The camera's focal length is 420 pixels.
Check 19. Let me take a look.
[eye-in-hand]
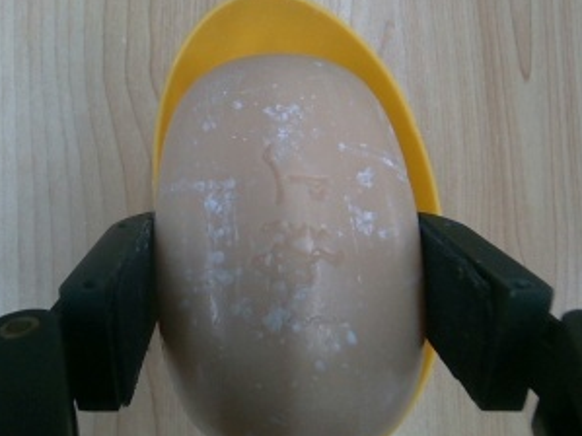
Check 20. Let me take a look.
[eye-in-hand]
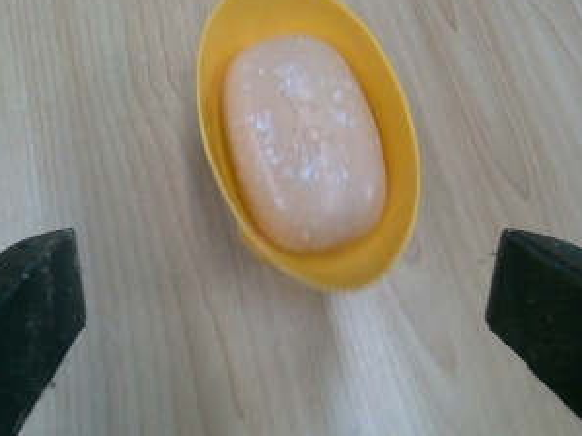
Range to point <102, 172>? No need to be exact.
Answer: 20 cm, roughly.
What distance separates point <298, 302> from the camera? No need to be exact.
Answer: 19 cm.
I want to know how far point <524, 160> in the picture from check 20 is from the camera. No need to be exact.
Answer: I'd say 22 cm.
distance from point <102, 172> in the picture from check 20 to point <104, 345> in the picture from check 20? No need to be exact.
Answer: roughly 8 cm
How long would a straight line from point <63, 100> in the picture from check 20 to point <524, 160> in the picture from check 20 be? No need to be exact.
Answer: Around 23 cm.
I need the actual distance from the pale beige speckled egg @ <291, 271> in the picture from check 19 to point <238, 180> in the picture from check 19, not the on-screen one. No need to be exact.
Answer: Looks like 2 cm.
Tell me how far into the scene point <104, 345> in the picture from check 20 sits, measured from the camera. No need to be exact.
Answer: About 18 cm.
